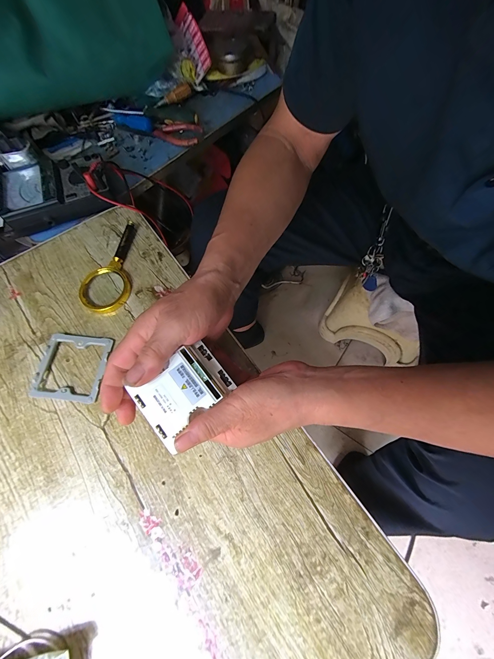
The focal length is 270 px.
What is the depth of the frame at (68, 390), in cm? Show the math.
Opposite edges: (29, 395), (114, 340)
True size ≈ 12.8 cm
Apparent size = √((114 − 29)² + (395 − 340)²) = 101 px
Distance = focal length × true size ÷ apparent size = 270 × 12.8 ÷ 101 = 34.2 cm
